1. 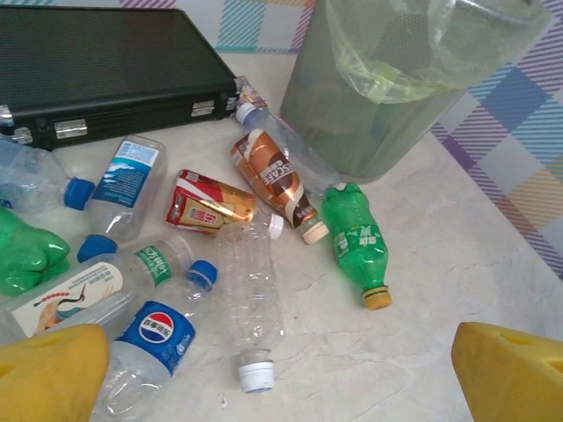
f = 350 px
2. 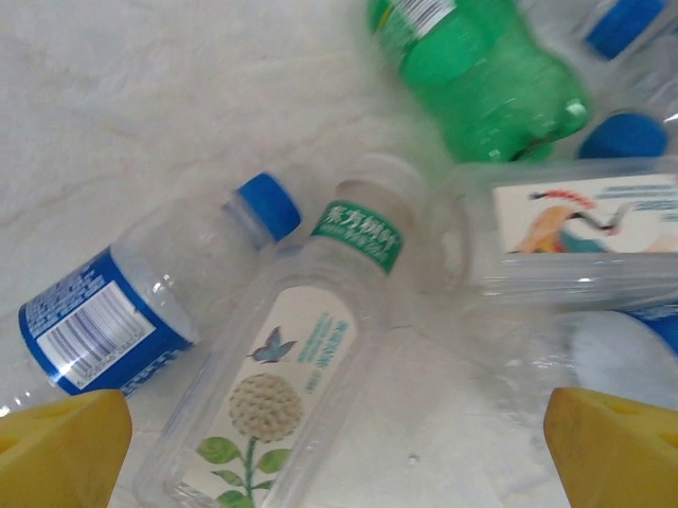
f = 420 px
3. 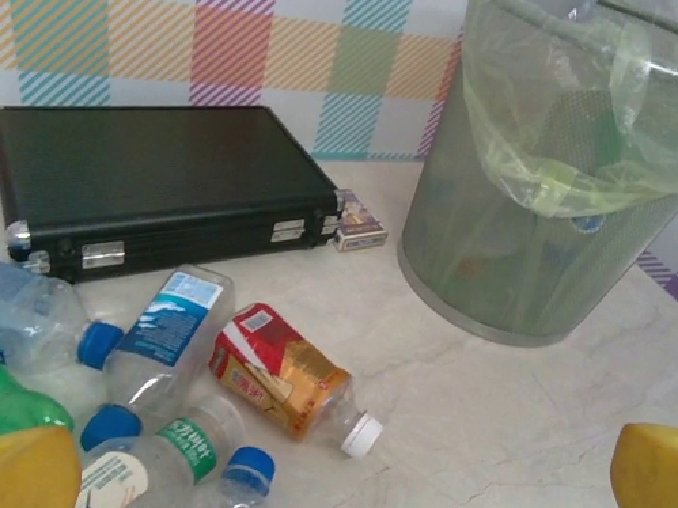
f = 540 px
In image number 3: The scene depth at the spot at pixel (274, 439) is 38 cm.
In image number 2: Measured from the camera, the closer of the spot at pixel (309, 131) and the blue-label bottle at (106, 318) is the blue-label bottle at (106, 318).
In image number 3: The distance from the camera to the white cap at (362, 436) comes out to 36 cm.
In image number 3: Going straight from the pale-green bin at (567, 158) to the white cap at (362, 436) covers 25 cm.
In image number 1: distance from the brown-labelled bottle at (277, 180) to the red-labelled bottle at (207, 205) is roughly 10 cm
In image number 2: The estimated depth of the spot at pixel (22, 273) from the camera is 21 cm.
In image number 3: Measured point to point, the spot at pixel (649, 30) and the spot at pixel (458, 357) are 38 cm apart.
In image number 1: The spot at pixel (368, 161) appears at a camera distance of 50 cm.
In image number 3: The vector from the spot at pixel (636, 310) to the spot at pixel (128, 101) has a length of 64 cm.
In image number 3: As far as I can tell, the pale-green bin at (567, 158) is 38 cm from the camera.
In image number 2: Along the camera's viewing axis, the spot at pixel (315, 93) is 23 cm out.
